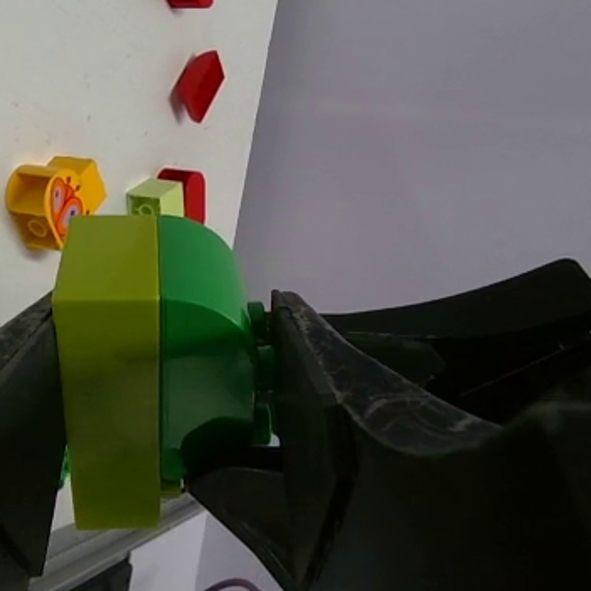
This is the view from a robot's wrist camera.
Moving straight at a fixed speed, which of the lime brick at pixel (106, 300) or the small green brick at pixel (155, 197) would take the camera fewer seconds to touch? the lime brick
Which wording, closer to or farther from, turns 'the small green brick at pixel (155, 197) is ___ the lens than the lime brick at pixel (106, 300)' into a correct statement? farther from
